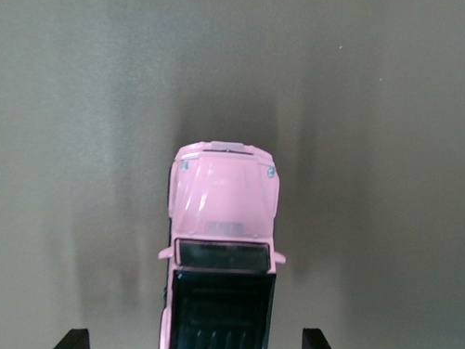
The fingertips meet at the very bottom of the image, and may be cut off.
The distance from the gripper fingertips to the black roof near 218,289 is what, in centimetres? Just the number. 4.0
